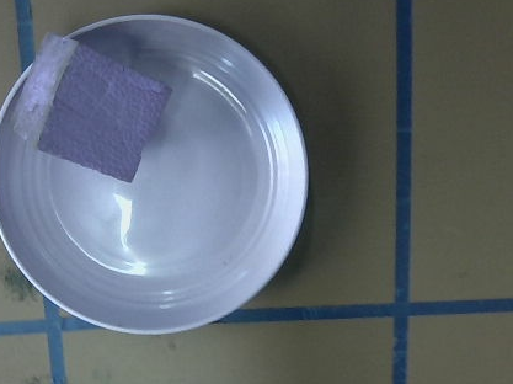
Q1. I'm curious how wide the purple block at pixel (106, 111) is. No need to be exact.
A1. About 2 inches.

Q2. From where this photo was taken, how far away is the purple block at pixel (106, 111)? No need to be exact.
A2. About 13 inches.

